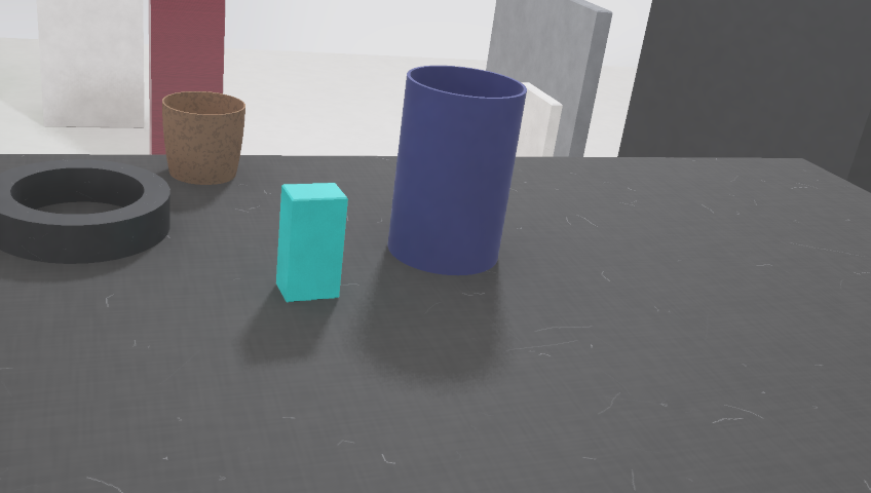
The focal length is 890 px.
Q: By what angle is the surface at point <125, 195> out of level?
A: About 90°
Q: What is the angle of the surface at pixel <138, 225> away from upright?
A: About 0°
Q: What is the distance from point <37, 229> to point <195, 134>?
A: About 15.0 cm
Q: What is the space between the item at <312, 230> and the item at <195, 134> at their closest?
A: About 15.3 cm
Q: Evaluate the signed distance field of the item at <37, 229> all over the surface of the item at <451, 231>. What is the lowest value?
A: About 13.9 cm
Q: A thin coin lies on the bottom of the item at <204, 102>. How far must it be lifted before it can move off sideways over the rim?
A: About 5.2 cm
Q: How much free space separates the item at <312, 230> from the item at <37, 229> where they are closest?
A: About 8.5 cm
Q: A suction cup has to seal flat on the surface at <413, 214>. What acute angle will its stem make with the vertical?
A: About 90°
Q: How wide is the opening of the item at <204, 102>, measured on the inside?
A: About 5.6 cm
